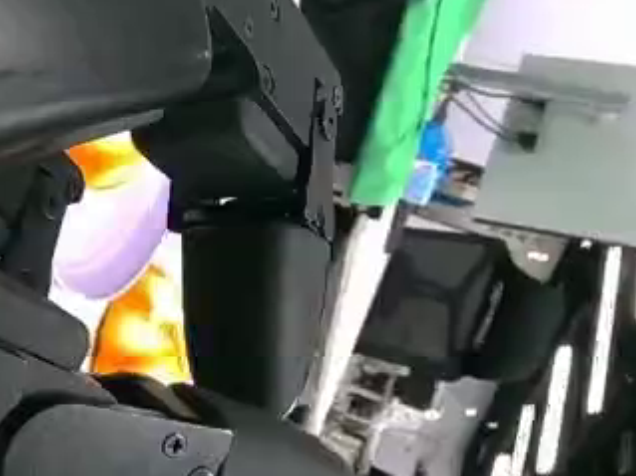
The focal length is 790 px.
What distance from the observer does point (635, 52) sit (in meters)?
2.31

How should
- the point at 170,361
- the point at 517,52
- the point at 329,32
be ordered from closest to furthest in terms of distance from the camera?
the point at 170,361 < the point at 329,32 < the point at 517,52

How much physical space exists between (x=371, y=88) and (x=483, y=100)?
68.4 centimetres

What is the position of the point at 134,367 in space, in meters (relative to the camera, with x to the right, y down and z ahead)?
(-0.114, 0.081, 0.477)

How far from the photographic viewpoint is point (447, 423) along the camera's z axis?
573.7 centimetres

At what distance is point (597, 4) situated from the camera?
226.8 cm

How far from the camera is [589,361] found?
18.386 ft

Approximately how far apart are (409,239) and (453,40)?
3.259 ft

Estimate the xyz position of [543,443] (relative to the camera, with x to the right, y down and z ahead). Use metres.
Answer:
(1.524, 1.412, 5.471)

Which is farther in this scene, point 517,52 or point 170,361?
point 517,52

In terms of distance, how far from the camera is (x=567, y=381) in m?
5.58

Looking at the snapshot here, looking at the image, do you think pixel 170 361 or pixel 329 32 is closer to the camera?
pixel 170 361

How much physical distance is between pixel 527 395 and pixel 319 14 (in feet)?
16.66

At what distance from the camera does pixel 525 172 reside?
156.2 cm

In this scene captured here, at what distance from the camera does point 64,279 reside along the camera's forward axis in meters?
0.39

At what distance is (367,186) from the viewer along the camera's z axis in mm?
1145

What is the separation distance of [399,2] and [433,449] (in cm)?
515.0

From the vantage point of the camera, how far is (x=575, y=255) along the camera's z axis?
5.78m

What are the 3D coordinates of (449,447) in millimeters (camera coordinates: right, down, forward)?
(940, 1521, 5722)

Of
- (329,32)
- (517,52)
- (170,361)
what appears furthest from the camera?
(517,52)

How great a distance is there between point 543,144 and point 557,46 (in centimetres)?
87.7

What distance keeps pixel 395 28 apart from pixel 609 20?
151.3cm
